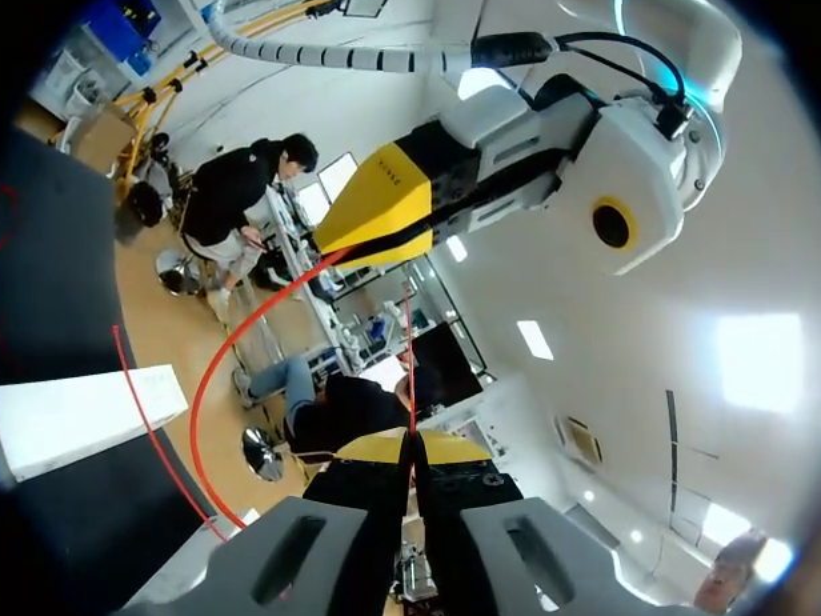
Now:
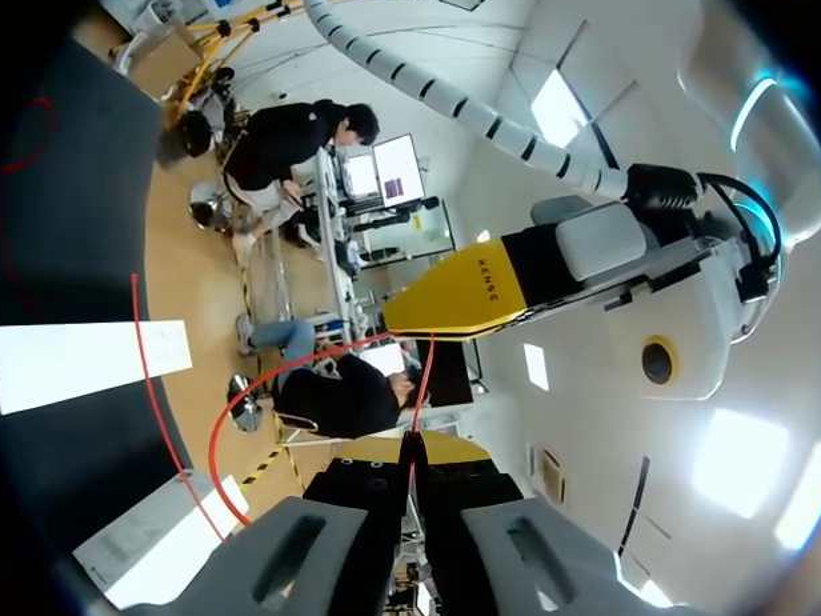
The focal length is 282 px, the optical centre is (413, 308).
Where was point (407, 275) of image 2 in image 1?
[386, 291]
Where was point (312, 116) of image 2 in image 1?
[252, 158]
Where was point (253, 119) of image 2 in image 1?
[197, 176]
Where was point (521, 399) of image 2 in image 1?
[530, 375]
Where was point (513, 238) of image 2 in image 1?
[405, 139]
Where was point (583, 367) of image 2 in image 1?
[579, 325]
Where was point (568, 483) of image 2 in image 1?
[601, 442]
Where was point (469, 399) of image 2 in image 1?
[479, 390]
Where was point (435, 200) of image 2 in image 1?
hidden
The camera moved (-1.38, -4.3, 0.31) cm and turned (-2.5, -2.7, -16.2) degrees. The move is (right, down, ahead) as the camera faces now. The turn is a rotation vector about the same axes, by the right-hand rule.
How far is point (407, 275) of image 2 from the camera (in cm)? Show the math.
Match in image 1: (386, 291)
Lens distortion: small
Without the rotation = (386, 291) rotated by (2.5, 2.7, 16.2) degrees = (407, 274)
Shift in y = 274 − 275 = -1 px, too small to triangulate
Estimated depth ≈ 564.2 cm
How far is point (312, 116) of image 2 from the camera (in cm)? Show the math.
Match in image 1: (252, 158)
Lens distortion: too large to triangulate
Estimated depth ≈ 104.2 cm
